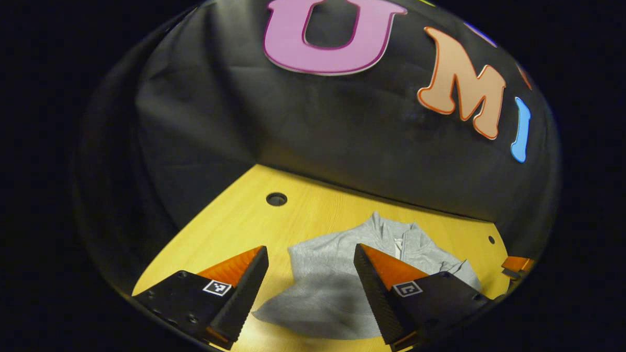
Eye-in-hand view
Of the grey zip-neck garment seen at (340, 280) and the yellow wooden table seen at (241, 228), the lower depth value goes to the grey zip-neck garment.
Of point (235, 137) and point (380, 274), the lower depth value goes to point (380, 274).
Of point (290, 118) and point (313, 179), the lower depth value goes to point (290, 118).
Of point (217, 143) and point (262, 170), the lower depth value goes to point (217, 143).
